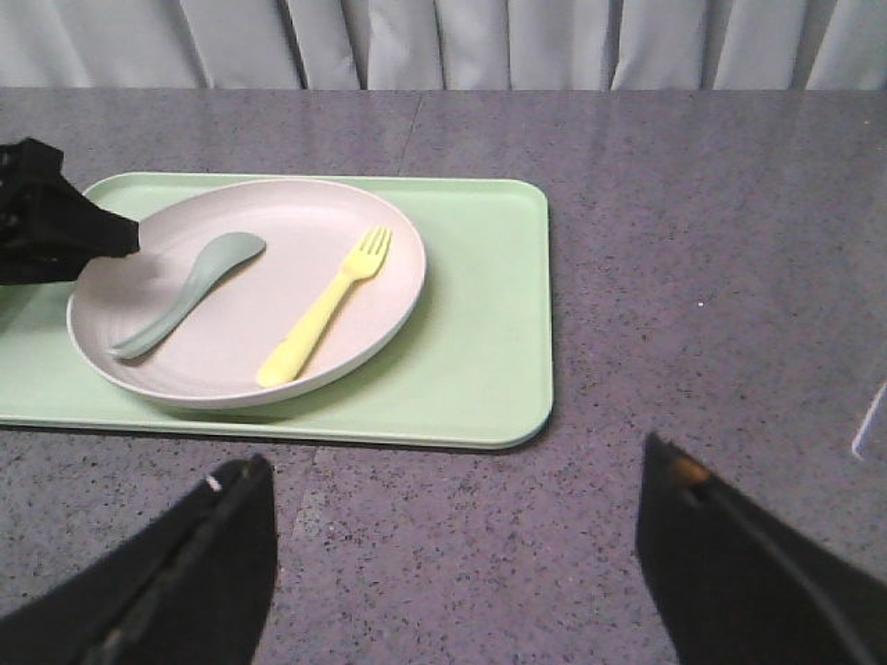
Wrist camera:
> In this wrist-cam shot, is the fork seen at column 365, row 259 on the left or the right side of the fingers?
Left, as far as I can tell.
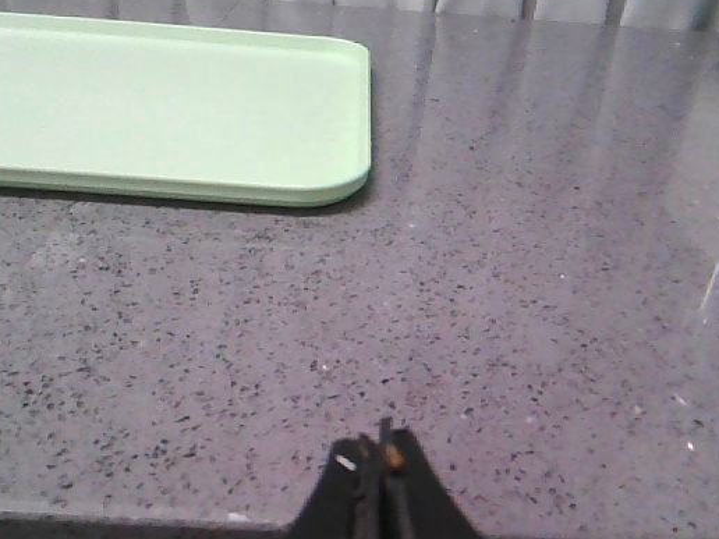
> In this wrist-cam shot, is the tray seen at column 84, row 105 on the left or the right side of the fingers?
Left, as far as I can tell.
